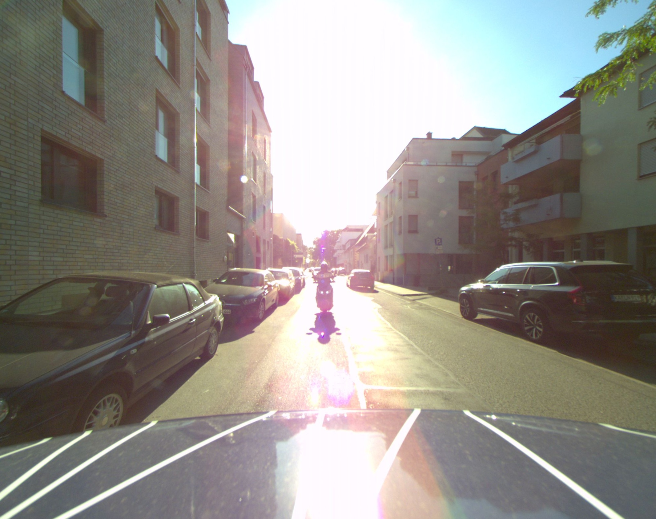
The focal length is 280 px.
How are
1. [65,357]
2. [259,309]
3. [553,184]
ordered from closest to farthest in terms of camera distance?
1. [65,357]
2. [259,309]
3. [553,184]

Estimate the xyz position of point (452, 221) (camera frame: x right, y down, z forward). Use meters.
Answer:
(10.22, -3.09, 23.55)

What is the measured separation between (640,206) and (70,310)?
17332 mm

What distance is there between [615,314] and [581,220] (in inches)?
437

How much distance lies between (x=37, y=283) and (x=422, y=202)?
76.2 ft

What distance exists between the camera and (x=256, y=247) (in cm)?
2064

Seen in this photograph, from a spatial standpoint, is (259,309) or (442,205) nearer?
(259,309)

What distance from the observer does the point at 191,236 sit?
412 inches

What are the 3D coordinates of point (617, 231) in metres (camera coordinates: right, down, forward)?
(12.11, -1.14, 12.05)

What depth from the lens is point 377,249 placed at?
32.6 m

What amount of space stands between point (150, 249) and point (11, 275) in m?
3.61

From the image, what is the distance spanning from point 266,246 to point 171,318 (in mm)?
21333

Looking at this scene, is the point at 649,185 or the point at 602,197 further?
the point at 602,197

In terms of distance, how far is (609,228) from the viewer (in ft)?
40.6

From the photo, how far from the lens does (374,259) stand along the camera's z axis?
126 ft

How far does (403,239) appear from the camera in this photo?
23.3m

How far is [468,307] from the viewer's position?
8.85m

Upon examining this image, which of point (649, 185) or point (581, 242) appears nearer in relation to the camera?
point (649, 185)

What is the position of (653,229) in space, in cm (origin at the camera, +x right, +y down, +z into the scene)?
(1250, -114, 1110)

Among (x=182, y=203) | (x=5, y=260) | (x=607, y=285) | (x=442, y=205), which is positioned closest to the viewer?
(x=5, y=260)

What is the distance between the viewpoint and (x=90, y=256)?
231 inches

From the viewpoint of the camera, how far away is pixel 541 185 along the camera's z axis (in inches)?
694

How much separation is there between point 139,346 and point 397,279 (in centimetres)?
2361
